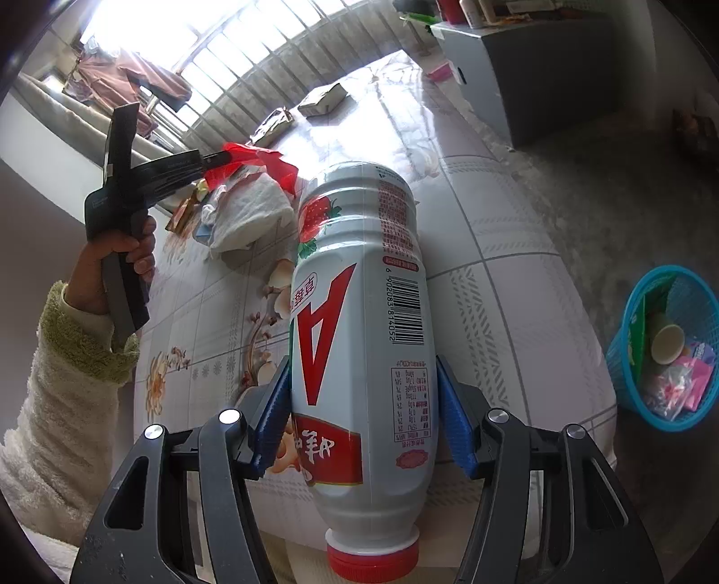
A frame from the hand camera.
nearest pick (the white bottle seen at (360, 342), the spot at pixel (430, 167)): The white bottle seen at (360, 342)
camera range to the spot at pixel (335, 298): 94 millimeters
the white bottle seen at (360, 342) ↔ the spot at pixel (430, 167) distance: 131 millimeters
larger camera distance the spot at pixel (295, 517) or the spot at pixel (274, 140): The spot at pixel (274, 140)
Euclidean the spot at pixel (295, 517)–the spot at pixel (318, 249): 141 millimeters
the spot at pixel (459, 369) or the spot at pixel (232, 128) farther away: The spot at pixel (232, 128)
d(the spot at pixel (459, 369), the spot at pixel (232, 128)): 2354 millimeters
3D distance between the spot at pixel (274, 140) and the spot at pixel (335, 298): 382 millimeters
